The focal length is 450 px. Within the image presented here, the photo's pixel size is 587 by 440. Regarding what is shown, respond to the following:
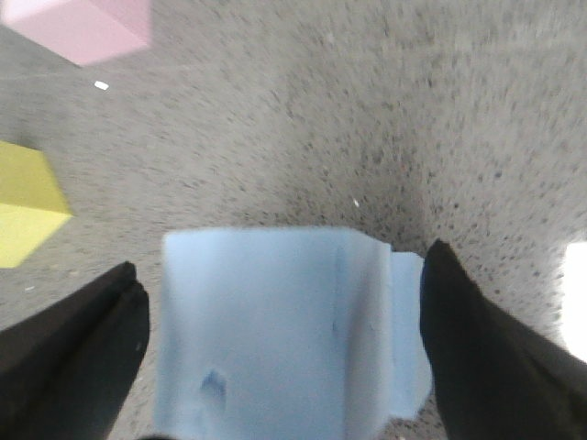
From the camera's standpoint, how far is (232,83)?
0.912ft

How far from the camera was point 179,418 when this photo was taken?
0.123 m

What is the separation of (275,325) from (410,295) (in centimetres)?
6.6

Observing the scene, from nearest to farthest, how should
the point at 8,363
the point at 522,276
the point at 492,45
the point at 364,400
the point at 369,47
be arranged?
the point at 8,363
the point at 364,400
the point at 522,276
the point at 492,45
the point at 369,47

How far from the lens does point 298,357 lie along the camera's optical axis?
0.113m

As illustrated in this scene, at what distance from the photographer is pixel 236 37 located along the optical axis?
0.282m

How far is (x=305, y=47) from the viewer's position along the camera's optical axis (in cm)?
26.2

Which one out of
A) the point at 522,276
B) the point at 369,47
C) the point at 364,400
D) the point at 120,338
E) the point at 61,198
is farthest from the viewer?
the point at 61,198

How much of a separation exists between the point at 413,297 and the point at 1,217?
248mm

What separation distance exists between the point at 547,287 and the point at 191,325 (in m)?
0.156

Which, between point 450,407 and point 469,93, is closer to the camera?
point 450,407

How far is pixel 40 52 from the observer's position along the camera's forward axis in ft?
1.145

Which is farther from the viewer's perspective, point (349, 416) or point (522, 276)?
point (522, 276)

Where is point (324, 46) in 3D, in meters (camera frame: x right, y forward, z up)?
(0.017, 0.258, 0.088)

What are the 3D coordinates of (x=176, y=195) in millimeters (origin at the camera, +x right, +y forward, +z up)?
(-73, 280, 2)

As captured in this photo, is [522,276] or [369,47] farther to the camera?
[369,47]

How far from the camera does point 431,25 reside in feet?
0.773

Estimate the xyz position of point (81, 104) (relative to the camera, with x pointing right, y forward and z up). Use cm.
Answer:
(-15.3, 32.5, 6.8)

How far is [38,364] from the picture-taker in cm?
6.7

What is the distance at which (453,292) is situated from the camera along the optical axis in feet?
0.308

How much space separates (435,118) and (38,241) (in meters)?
0.271

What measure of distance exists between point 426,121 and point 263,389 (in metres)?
0.162

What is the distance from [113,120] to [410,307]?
241mm
